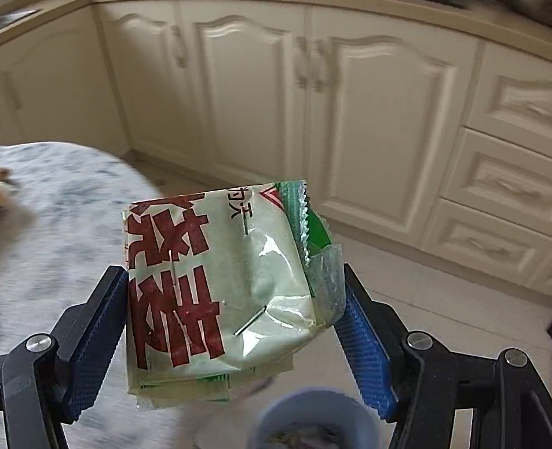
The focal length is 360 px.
From the viewpoint of this photo, the point at (x=276, y=249) is 0.107 metres away.
With the point at (x=299, y=29) set to zero depth, the point at (x=295, y=113) sits at 0.183 metres.
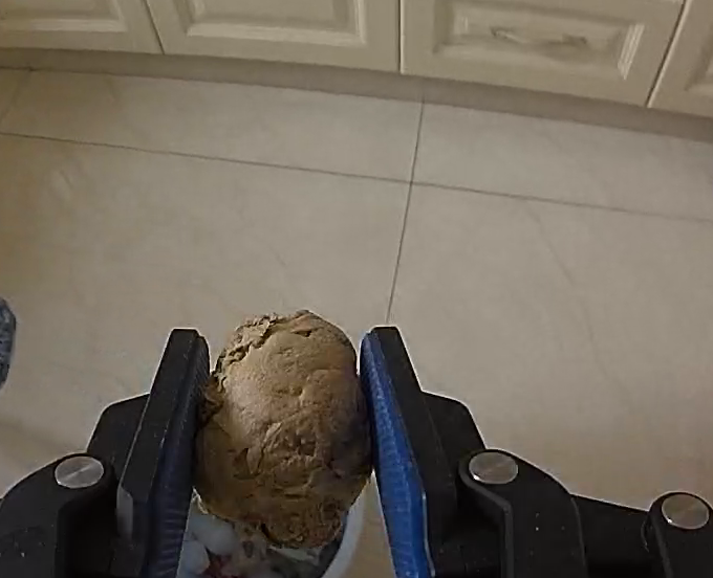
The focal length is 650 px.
From the viewpoint of this photo, the point at (x=536, y=412) is 0.818 metres away.
With the point at (x=278, y=447) set to zero depth, the point at (x=103, y=241) sits at 0.848 metres.
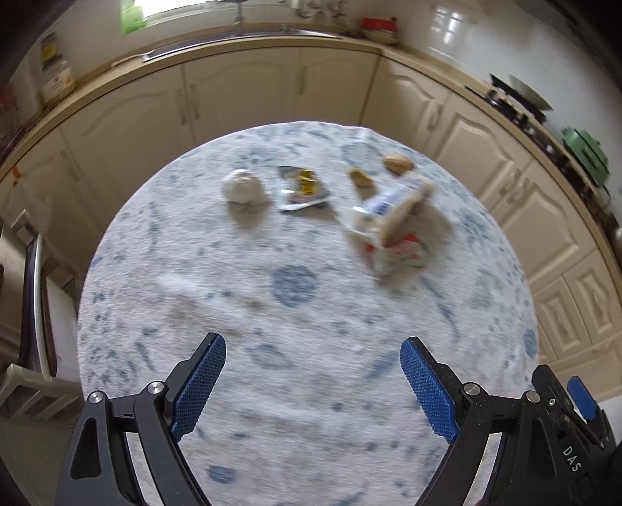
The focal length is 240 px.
From the viewpoint of this photo, the point at (x=490, y=258) is 0.260 metres away.
With the point at (x=476, y=387) set to zero depth, the point at (x=168, y=224) sits at 0.152 metres.
